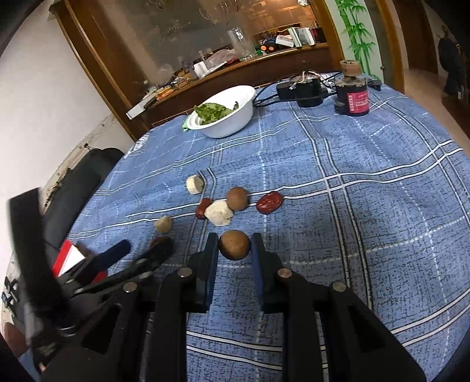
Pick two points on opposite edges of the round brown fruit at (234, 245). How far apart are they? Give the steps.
Actual size ≈ 2.0 cm
Edges: (234, 229), (234, 260)
Size in pixels = 260 - 229 = 31 px
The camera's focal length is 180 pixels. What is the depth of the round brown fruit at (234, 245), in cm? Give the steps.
Distance = focal length * actual size / size in pixels = 180 * 2.0 / 31 = 11.6 cm
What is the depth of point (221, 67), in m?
0.609
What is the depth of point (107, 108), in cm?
120.4
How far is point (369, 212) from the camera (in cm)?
12.6
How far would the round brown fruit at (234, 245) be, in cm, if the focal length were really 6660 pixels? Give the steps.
Distance = focal length * actual size / size in pixels = 6660 * 2.0 / 31 = 429.7 cm
